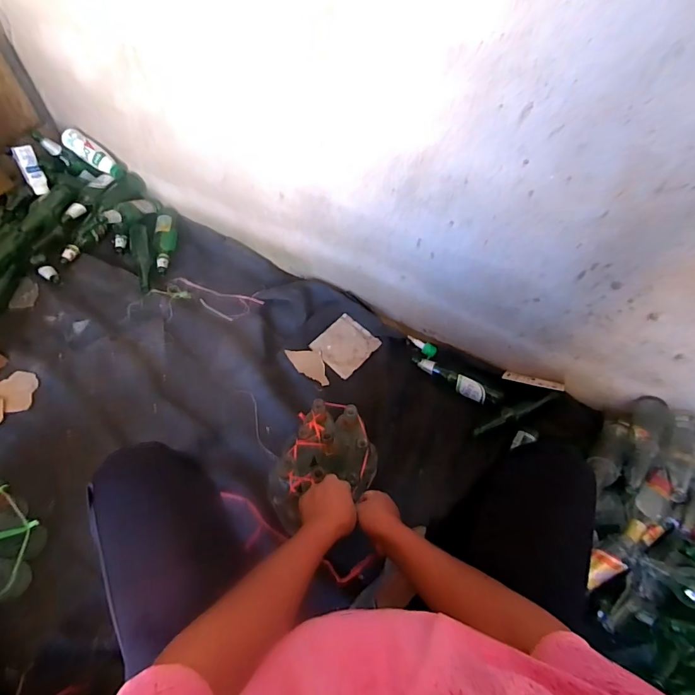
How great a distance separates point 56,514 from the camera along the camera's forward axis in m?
0.878

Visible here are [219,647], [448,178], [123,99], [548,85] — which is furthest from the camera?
[123,99]

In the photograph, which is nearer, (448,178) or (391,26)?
(391,26)

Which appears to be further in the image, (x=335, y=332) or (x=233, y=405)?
(x=335, y=332)

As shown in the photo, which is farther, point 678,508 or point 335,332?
point 335,332

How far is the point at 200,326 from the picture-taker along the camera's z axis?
1179 millimetres

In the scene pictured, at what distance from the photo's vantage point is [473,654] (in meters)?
0.349

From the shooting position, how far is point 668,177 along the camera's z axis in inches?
25.38

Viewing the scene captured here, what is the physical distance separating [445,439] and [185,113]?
105.5cm

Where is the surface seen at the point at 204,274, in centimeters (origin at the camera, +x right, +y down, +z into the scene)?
(-46.1, -23.4, 131.1)

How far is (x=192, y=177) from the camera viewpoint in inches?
47.30

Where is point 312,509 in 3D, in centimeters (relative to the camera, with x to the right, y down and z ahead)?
(-5.4, 25.1, 63.2)

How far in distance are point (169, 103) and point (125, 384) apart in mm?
724

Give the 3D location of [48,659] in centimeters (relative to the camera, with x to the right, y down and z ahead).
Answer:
(-53.9, 56.3, 73.5)

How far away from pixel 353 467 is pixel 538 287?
0.569 m

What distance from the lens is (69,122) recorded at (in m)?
1.313

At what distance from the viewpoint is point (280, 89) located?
849mm

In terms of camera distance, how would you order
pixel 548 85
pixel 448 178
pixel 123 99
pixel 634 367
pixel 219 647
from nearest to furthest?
pixel 219 647 < pixel 548 85 < pixel 448 178 < pixel 634 367 < pixel 123 99

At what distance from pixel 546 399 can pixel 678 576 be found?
0.431 metres

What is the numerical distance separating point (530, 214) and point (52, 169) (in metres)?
1.409

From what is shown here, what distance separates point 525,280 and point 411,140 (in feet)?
1.264

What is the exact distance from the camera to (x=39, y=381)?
3.432 ft

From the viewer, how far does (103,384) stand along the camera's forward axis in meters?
1.058
